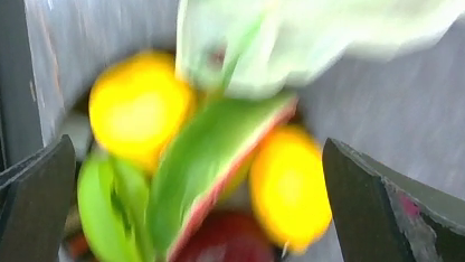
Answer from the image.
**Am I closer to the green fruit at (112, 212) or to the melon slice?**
the melon slice

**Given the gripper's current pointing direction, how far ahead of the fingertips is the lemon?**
approximately 102mm

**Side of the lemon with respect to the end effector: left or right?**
left

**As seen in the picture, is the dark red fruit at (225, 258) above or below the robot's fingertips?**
below

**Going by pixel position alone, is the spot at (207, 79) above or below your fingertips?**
above

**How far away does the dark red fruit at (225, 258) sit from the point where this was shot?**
approximately 311mm

